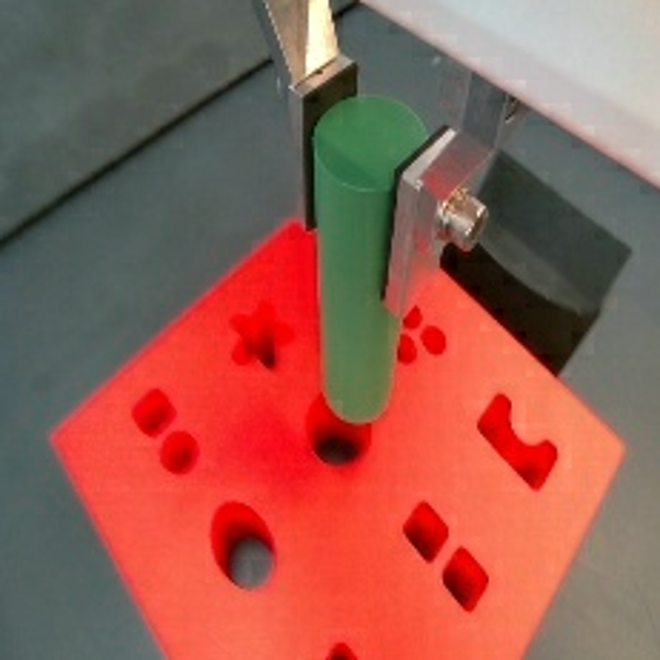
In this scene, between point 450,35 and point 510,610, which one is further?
point 510,610

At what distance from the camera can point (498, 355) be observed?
0.270 m

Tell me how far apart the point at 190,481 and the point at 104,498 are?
0.142ft

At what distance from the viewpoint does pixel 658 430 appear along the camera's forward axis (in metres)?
0.308

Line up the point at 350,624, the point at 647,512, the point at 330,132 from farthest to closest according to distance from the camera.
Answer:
1. the point at 647,512
2. the point at 350,624
3. the point at 330,132

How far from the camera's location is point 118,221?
37.5cm

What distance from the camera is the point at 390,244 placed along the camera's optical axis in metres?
0.127

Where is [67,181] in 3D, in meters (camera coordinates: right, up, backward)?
(-0.221, 0.094, -0.376)

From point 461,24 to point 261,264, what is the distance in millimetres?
233

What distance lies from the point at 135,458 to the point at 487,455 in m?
0.189

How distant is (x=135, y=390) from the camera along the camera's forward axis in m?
0.254

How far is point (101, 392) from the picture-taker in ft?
0.831

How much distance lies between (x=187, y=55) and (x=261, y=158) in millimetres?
105

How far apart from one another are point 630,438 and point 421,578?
189mm

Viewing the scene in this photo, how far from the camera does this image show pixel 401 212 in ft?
0.364

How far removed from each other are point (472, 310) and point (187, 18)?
13.20 inches

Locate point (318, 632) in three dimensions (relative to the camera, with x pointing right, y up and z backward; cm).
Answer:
(-0.5, -10.5, -20.4)

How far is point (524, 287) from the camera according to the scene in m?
0.287

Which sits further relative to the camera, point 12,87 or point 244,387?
point 12,87

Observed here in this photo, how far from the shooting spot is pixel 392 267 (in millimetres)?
122

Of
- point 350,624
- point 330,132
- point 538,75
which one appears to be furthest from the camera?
point 350,624

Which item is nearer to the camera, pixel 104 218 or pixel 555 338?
pixel 555 338

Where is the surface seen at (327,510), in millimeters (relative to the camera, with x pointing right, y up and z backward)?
(-1, -69, -229)
